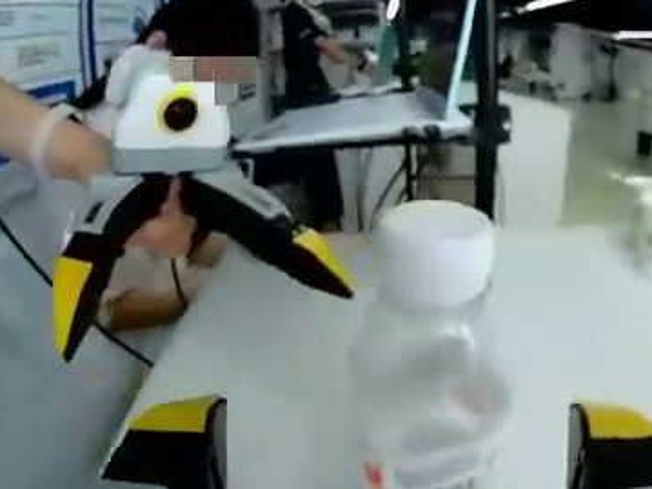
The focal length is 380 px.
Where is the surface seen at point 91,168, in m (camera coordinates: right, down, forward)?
(-0.183, -0.056, 0.253)

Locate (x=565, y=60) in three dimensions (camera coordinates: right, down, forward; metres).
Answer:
(2.852, -2.286, 3.658)

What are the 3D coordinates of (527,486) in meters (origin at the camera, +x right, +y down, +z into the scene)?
(0.112, 0.146, 0.172)

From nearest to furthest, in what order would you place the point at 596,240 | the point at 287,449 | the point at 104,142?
the point at 287,449 < the point at 104,142 < the point at 596,240

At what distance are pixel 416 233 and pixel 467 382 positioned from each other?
4.9 centimetres

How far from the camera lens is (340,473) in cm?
20.6

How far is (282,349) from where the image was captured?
0.32 meters

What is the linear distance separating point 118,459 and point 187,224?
21.2cm

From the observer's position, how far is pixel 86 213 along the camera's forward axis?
0.19 m

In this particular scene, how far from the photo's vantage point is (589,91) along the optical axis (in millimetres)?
3686

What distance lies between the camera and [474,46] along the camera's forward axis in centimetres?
48.3

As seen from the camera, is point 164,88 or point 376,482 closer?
point 376,482

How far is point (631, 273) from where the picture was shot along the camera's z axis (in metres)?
0.34

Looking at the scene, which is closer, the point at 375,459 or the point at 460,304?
the point at 460,304

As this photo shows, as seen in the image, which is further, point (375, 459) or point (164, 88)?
point (164, 88)

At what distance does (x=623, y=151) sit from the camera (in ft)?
11.13

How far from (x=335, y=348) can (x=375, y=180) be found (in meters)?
1.54

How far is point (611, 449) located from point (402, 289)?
70mm

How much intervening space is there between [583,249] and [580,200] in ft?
7.93

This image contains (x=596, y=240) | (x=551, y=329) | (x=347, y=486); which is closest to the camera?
(x=347, y=486)

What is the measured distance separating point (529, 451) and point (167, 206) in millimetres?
295

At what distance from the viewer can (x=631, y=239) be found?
0.40 m

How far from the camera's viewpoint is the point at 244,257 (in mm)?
477
